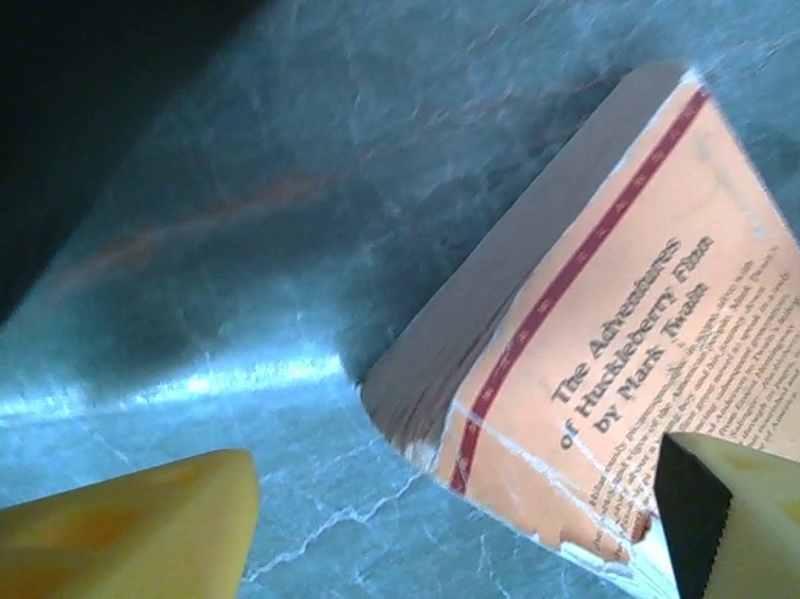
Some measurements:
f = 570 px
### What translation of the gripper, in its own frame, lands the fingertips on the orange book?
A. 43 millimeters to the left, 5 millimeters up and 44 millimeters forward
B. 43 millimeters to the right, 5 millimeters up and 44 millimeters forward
B

